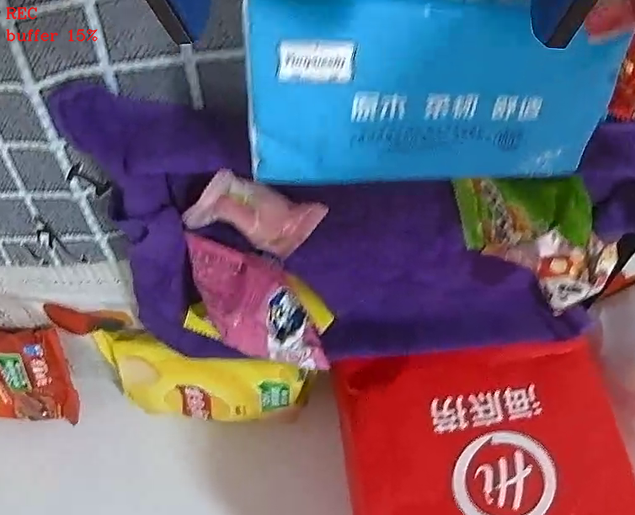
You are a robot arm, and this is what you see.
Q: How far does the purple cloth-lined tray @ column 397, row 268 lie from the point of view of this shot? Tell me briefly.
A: Looks like 37.0 cm.
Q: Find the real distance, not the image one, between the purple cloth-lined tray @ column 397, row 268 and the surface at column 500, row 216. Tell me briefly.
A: ~10.5 cm
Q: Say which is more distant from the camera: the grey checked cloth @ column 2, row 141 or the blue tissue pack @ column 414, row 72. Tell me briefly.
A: The farther one is the grey checked cloth.
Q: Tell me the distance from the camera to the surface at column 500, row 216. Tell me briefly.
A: Somewhere near 28.0 cm.
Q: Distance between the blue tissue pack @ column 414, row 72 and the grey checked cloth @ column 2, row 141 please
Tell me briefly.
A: About 23.3 cm, straight-line.
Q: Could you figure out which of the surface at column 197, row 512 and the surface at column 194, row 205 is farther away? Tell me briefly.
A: The surface at column 197, row 512 is further away.
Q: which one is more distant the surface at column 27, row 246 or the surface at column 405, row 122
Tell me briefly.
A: The surface at column 27, row 246 is the farther one.
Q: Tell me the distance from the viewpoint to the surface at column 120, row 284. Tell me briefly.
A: Estimated at 37.3 cm.
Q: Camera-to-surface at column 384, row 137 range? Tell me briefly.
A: Approximately 20.0 cm.
